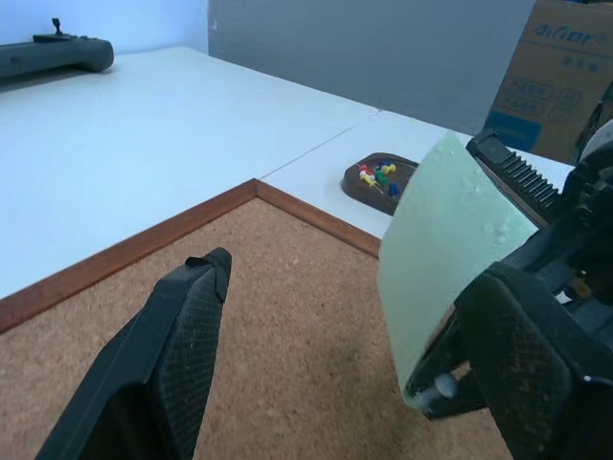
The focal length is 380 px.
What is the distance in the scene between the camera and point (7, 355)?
0.488 feet

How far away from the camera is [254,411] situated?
144mm

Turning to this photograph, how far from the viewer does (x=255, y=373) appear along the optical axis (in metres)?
0.157

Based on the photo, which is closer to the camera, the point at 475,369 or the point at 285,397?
the point at 475,369

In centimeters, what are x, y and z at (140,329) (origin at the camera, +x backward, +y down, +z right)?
(-6.6, 1.7, -2.9)

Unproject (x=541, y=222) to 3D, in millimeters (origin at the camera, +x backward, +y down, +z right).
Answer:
(-118, -4, 76)

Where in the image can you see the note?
(450, 241)

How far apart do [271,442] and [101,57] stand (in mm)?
586

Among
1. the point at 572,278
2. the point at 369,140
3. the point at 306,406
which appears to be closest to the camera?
the point at 572,278

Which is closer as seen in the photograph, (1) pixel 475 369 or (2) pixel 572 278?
(1) pixel 475 369

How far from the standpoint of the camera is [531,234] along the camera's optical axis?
0.099 meters

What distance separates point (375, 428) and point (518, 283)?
0.095 metres

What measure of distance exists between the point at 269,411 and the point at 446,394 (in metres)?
0.075

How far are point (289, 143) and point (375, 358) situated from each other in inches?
11.06

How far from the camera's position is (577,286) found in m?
0.104

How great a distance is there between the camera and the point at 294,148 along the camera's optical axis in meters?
0.391

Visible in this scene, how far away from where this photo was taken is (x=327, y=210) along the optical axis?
0.293 m

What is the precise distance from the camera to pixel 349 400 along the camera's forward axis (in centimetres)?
15.3
